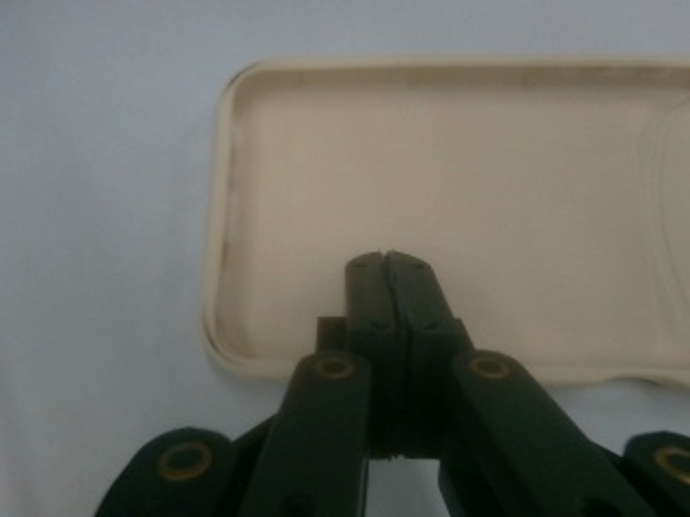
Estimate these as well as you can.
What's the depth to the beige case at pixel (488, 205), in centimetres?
About 10.7 centimetres from the camera.

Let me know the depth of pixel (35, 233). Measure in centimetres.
Looks like 12.5 centimetres.

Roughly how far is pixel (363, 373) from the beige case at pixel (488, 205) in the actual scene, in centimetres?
It's about 5.8 centimetres.

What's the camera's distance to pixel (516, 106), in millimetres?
115 millimetres, roughly.

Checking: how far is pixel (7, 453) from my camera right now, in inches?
Close to 4.4 inches.

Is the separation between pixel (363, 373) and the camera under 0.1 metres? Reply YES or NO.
YES

